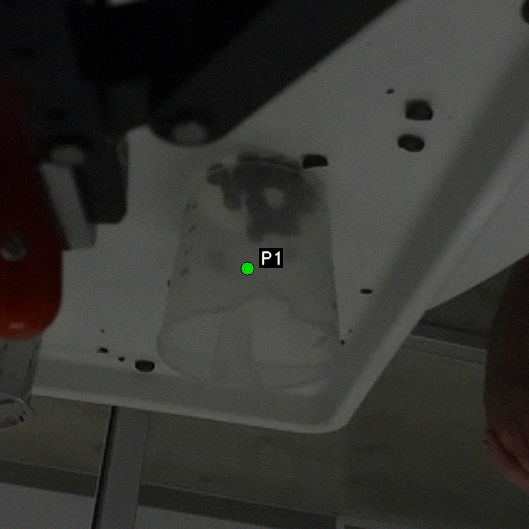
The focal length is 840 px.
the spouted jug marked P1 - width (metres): 0.070
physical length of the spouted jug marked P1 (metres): 0.112
